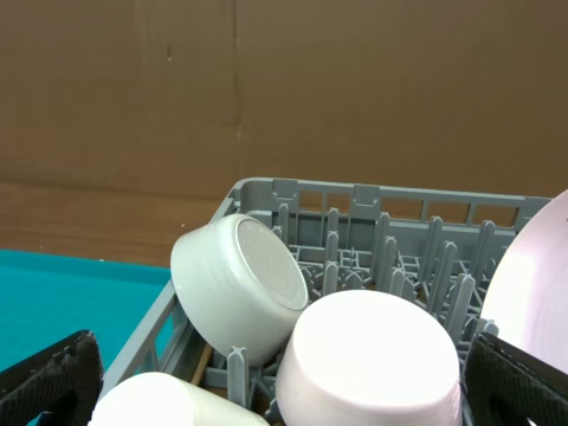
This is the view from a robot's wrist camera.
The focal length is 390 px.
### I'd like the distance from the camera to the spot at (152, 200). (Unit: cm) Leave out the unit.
64.1

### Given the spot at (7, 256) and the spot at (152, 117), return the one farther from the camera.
spot at (152, 117)

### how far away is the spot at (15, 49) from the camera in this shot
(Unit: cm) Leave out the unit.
59.2

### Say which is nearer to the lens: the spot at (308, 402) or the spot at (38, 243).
spot at (308, 402)

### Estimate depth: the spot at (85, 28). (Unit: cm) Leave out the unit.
56.3

